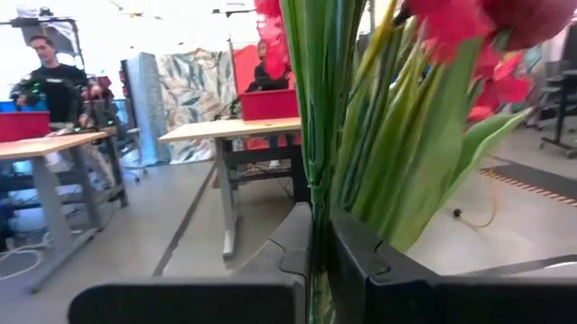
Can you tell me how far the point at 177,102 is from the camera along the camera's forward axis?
14.739 feet

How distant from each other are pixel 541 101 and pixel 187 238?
212.87 inches

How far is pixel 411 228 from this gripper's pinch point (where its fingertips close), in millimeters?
50

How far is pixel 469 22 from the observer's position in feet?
0.353

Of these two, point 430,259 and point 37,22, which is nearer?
point 430,259

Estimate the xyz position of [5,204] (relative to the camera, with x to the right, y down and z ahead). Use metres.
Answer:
(-2.305, 0.325, 2.338)

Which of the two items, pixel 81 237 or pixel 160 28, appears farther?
pixel 160 28

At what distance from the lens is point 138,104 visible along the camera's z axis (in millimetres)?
4359

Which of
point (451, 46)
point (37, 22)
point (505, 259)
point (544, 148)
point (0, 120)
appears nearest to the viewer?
point (451, 46)

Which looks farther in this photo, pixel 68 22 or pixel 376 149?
pixel 68 22

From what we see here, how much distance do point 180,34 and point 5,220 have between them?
3.140m

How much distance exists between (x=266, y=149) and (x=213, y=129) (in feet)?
2.016

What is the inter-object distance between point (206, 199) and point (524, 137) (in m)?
4.585

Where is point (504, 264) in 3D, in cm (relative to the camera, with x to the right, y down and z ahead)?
(124.0, 57.9, 167.8)

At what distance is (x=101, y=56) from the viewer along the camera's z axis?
4.115 meters

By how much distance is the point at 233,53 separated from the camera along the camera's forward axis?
4.140 meters

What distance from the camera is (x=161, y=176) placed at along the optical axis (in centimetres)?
391.3

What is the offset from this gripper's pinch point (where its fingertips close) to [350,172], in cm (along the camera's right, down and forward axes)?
(1.5, -1.6, 1.6)

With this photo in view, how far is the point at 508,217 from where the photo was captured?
2.171m

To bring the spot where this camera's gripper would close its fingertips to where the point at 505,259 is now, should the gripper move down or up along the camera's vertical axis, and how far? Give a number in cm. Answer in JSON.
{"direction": "down", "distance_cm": 54.8}

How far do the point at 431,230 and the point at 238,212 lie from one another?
158.0 cm

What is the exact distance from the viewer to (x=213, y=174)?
3.838m

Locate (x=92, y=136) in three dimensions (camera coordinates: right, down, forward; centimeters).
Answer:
(-146.8, -21.0, 213.9)

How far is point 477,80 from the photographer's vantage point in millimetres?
125

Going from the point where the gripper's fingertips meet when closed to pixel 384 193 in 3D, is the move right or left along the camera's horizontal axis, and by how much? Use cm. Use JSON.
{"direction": "right", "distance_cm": 3.0}

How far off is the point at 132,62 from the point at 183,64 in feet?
2.324

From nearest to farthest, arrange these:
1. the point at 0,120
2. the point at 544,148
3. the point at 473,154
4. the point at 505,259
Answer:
the point at 473,154
the point at 505,259
the point at 0,120
the point at 544,148
